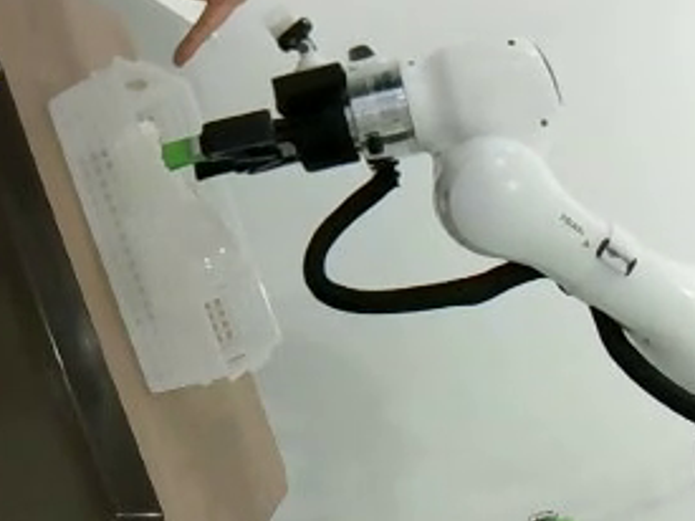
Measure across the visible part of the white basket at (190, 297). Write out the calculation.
Physical span ≈ 26.7 cm
Edge pixels: (108, 70), (220, 377)
Span in the image = √((220 − 108)² + (377 − 70)²) = 327 px
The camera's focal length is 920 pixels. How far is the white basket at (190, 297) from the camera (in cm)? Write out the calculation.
Depth = focal length × physical span / span in the image = 920 × 26.7 / 327 = 75.1 cm
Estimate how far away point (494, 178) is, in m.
0.684
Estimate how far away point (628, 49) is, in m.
1.468
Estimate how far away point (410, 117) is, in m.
0.741
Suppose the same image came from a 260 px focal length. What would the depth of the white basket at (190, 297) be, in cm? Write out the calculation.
Depth = focal length × physical span / span in the image = 260 × 26.7 / 327 = 21.2 cm
